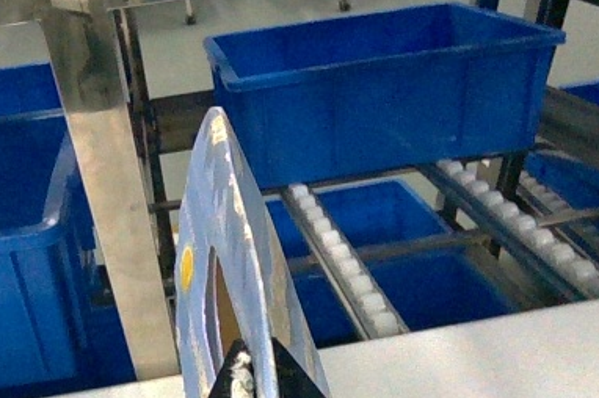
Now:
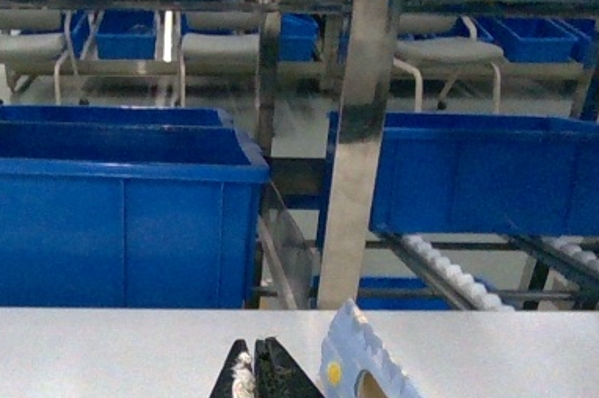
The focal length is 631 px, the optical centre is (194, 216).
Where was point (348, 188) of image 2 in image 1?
[131, 263]
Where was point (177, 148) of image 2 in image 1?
[15, 144]
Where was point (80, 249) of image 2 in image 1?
out of view
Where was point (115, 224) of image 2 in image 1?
out of view
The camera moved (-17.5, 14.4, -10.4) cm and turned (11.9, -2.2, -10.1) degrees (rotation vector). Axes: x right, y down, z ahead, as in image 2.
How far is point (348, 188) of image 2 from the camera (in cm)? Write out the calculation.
Same point in image 1: (131, 263)
Lens distortion: small
Without the rotation = (131, 263) rotated by (-11.9, 2.2, 10.1) degrees = (134, 387)
Disparity in x = 134 − 348 = -214 px
Pixels from centre = 134 − 194 = -60 px
Depth = (focal length × move right − pixels from centre × move ahead) / disparity = (631 × (-17.5) − (-60) × (-10.4)) / (-214) = (-11042.5 − 624) / (-214) = -11666.5 / (-214) = 54.5 cm
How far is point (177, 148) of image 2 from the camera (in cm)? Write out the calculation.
Same point in image 1: (15, 144)
Lens distortion: small
Without the rotation = (15, 144) rotated by (-11.9, 2.2, 10.1) degrees = (46, 247)
Disparity in x = 46 − 177 = -131 px
Pixels from centre = 46 − 194 = -148 px
Depth = (focal length × move right − pixels from centre × move ahead) / disparity = (631 × (-17.5) − (-148) × (-10.4)) / (-131) = (-11042.5 − 1539.2) / (-131) = -12581.7 / (-131) = 96.0 cm
